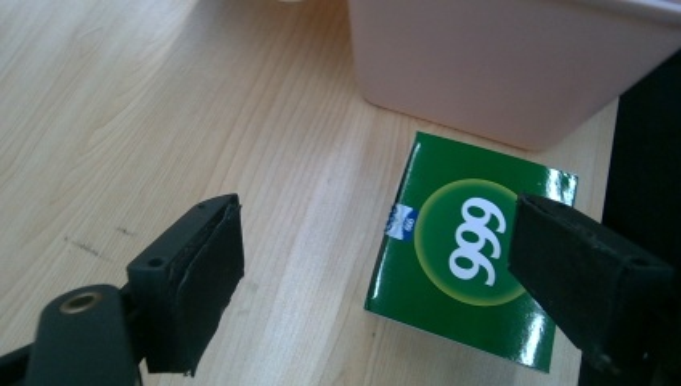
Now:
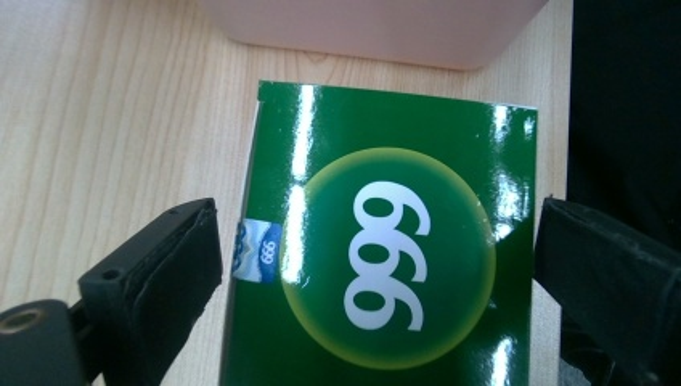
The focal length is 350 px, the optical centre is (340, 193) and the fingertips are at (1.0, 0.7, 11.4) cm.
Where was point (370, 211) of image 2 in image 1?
[471, 213]
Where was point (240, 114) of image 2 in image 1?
[364, 149]
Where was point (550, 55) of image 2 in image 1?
[594, 151]
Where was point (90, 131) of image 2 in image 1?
[260, 142]
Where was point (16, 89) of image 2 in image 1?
[219, 108]
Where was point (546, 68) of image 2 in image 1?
[591, 159]
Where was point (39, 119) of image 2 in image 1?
[229, 129]
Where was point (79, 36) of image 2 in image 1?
[266, 82]
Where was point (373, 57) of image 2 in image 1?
[464, 129]
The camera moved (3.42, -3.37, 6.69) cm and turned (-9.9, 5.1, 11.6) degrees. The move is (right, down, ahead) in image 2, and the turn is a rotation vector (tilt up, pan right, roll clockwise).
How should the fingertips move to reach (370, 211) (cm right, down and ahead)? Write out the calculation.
In image 1: (471, 213)
Lens distortion: small
Without the rotation = (471, 213) rotated by (9.9, -5.1, -11.6) degrees = (433, 130)
Parallax in y = 130 - 211 = -81 px
Pixels from centre = 130 - 193 = -63 px
Depth = (focal length · move down - pixels from centre · move ahead) / parallax = (350 · (-3.37) - (-63) · 6.69) / (-81) = (-1179.5 - (-421.47)) / (-81) = -758.03 / (-81) = 9.4 cm
Right of the camera = (x - centre x) · depth / focal length = (370 - 340) · 9.4 / 350 = 0.8 cm
Down from the camera = (y - centre y) · depth / focal length = (211 - 193) · 9.4 / 350 = 0.5 cm
From the fingertips = (right, down, depth) - fingertips = (0.8, 0.5, 9.4) - (1.0, 0.7, 11.4) = (-0.2, -0.2, -2.0) cm
Would the fingertips close on that exact spot? yes
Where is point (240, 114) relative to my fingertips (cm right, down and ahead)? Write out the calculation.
In image 1: (364, 149)
Lens distortion: small
Without the rotation = (364, 149) rotated by (9.9, -5.1, -11.6) degrees = (317, 85)
Parallax in x = 317 - 240 = 77 px
Pixels from centre = 317 - 340 = -23 px
Depth = (focal length · move right - pixels from centre · move ahead) / parallax = (350 · 3.42 - (-23) · 6.69) / 77 = (1197 - (-153.87)) / 77 = 1350.87 / 77 = 17.5 cm
Right of the camera = (x - centre x) · depth / focal length = (240 - 340) · 17.5 / 350 = -5.0 cm
Down from the camera = (y - centre y) · depth / focal length = (114 - 193) · 17.5 / 350 = -4.0 cm
From the fingertips = (right, down, depth) - fingertips = (-5.0, -4.0, 17.5) - (1.0, 0.7, 11.4) = (-6.0, -4.7, 6.1) cm
Would the fingertips close on that exact spot? no
